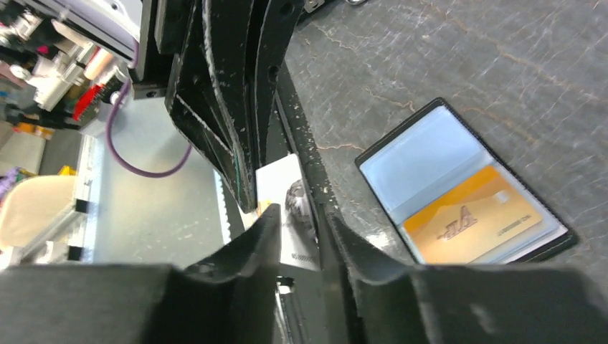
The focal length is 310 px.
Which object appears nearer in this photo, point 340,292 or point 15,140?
point 340,292

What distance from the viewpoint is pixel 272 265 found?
0.366 feet

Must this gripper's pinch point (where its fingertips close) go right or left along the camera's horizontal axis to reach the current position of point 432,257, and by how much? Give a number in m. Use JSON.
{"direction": "right", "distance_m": 0.106}

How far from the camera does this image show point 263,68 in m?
0.158

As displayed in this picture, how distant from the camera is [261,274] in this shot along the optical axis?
0.085 metres

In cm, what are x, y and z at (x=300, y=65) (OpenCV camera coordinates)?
(-0.2, -14.9, 42.8)

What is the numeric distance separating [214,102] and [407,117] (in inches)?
8.05

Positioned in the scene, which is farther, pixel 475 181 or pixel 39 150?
pixel 39 150

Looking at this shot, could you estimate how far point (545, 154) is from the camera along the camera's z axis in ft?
0.766

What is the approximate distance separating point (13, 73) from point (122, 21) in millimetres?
1081

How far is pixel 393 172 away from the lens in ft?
0.952

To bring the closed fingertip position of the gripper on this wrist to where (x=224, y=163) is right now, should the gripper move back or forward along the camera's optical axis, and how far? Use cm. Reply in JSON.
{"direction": "forward", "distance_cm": 3.9}

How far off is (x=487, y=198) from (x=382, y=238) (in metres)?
0.092

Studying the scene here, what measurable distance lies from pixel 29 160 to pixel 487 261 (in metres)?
4.762

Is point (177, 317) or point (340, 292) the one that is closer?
point (177, 317)

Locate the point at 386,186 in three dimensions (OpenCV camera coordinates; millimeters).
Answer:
(78, 13, 289)

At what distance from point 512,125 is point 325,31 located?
268 mm

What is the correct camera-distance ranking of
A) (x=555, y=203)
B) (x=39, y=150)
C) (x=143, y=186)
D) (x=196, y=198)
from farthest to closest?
1. (x=39, y=150)
2. (x=143, y=186)
3. (x=196, y=198)
4. (x=555, y=203)

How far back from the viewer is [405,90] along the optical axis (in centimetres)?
32.1

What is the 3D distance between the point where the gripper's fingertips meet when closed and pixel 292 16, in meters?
0.094

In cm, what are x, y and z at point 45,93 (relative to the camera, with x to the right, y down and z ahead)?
(-94.6, -29.4, 112.8)

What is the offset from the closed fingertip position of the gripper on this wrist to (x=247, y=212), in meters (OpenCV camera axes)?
(-0.032, 0.007, 0.037)

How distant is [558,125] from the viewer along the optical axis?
0.771 feet

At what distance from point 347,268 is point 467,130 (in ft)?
0.787

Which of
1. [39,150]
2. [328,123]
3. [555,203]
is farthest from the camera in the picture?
[39,150]

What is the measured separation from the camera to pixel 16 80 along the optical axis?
110.9 cm

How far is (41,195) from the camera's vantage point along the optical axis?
1.141m
